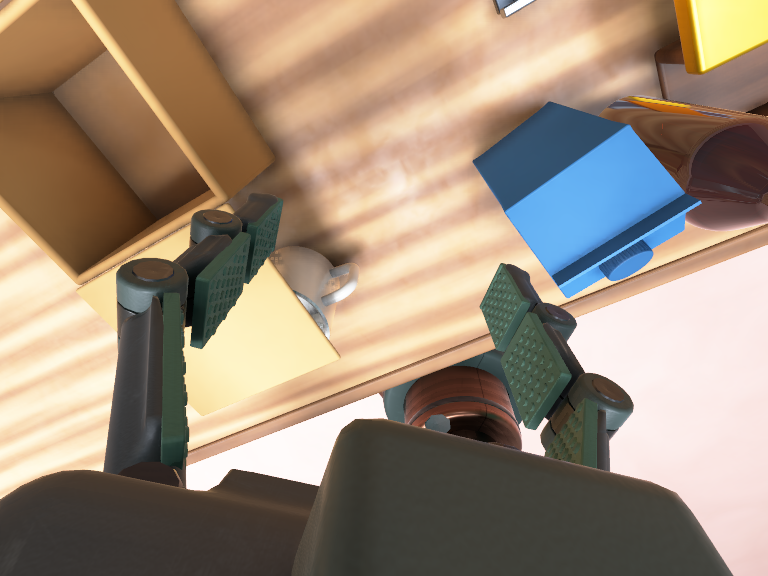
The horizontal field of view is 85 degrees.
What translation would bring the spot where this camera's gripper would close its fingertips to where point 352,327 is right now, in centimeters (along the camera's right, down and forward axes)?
(-4.1, 5.7, 35.4)

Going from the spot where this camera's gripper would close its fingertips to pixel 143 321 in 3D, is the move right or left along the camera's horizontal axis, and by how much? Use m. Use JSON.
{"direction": "left", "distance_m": 0.057}

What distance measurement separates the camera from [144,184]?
437 mm

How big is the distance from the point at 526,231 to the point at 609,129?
82 millimetres

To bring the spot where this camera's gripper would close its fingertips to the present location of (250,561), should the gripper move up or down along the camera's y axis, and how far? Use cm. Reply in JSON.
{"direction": "down", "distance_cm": 3.4}

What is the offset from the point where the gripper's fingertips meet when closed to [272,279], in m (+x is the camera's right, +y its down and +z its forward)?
(-0.089, 0.000, 0.158)

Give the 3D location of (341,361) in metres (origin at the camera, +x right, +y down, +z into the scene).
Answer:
(-0.056, 0.097, 0.554)

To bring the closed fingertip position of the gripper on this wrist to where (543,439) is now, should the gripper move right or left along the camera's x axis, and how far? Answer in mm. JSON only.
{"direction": "right", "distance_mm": 48}

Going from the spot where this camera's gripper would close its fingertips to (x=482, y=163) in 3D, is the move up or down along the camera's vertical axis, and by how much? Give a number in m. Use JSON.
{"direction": "up", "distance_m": 0.110}

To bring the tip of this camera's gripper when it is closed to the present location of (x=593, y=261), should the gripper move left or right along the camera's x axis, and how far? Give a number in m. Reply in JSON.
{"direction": "right", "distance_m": 0.128}

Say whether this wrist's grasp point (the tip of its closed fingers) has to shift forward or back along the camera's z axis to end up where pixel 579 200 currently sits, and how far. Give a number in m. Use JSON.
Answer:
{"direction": "forward", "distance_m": 0.096}

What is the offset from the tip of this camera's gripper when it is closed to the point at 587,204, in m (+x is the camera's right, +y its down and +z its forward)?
(0.129, -0.046, 0.095)

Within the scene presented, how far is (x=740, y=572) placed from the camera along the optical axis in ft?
7.022

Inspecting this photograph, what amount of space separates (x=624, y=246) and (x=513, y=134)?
189mm

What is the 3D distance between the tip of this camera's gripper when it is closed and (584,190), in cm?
16.8

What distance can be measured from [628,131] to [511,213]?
0.272 ft

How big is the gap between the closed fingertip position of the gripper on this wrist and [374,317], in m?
0.349

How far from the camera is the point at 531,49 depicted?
0.373 m

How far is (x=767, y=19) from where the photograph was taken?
28.0 centimetres

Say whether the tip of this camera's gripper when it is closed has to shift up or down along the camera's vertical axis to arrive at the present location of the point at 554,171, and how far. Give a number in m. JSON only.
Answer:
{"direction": "up", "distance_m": 0.071}
